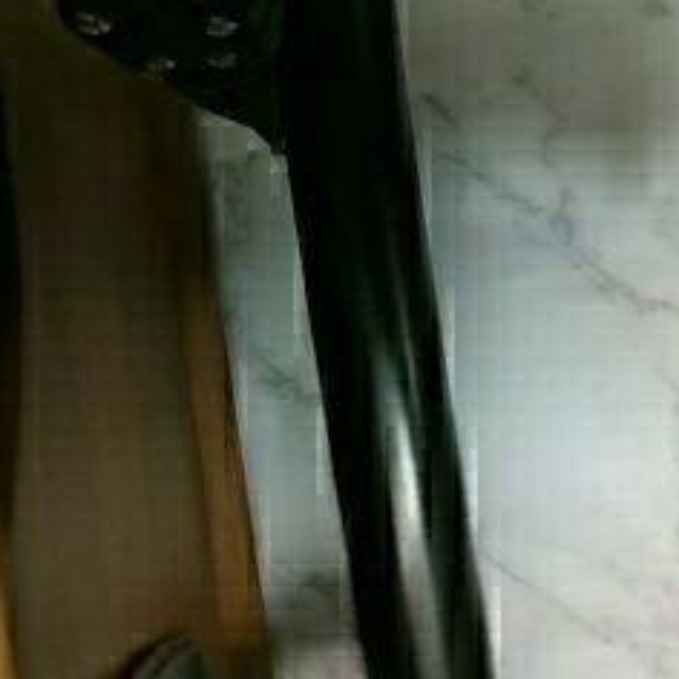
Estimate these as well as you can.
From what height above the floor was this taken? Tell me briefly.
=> It's 22.5 centimetres up.
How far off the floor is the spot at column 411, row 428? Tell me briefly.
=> Its height is 8.2 centimetres.
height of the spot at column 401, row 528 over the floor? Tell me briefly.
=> It's 8.3 centimetres up.
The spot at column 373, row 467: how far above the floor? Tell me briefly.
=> Its height is 8.3 centimetres.
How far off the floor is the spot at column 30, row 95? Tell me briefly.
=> It's 9.7 centimetres up.
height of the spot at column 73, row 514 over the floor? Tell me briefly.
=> Its height is 9.5 centimetres.
